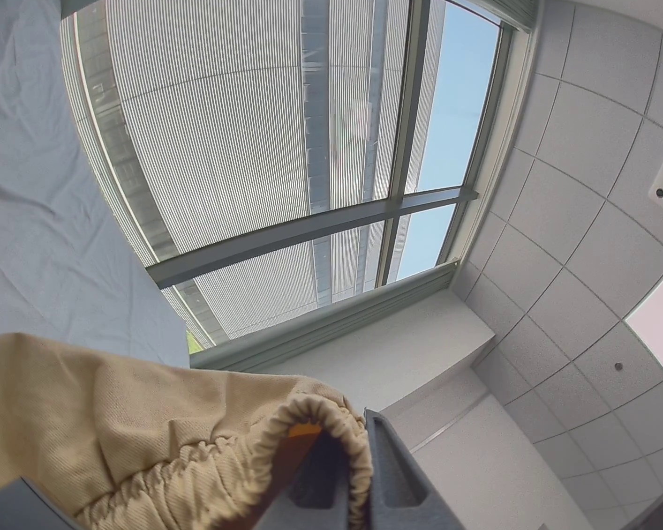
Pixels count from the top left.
the surface at <440, 149> depth from viewpoint:
5.6ft
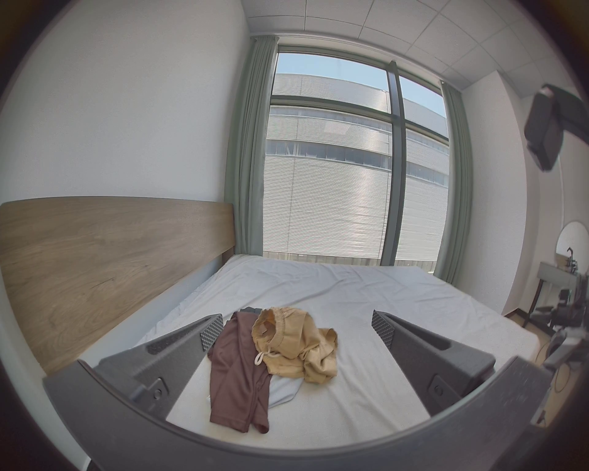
the surface at <213, 99> depth from viewpoint:
2.8ft
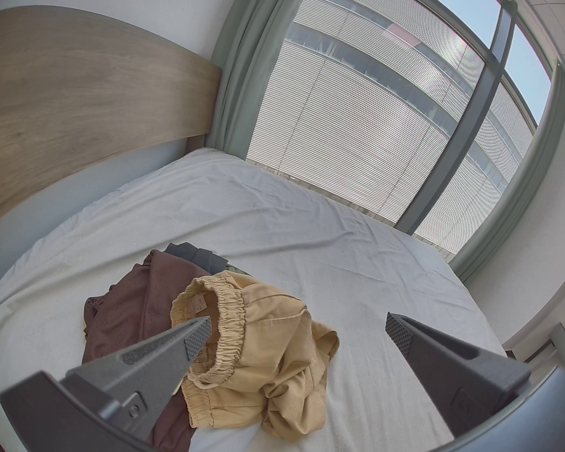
the surface at <417, 179> depth from viewpoint:
4.0ft
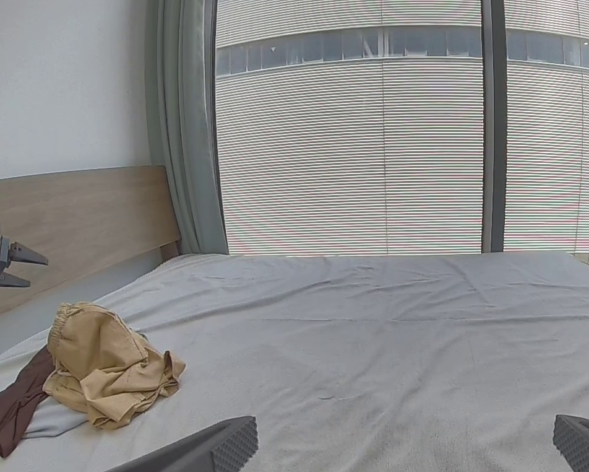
the surface at <418, 25> depth from viewpoint:
4.4ft
